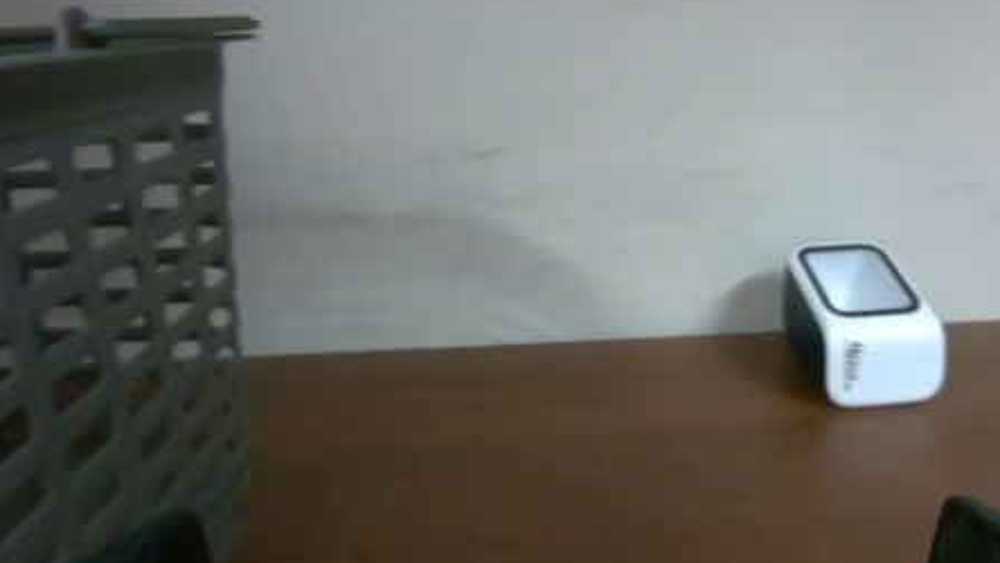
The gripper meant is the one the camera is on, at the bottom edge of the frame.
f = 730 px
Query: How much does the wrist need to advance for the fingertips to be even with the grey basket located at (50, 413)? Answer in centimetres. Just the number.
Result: 11.7
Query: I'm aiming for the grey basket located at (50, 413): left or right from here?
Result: left
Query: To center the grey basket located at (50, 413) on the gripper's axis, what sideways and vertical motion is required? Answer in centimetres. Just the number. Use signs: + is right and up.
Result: (-16.7, -6.6)
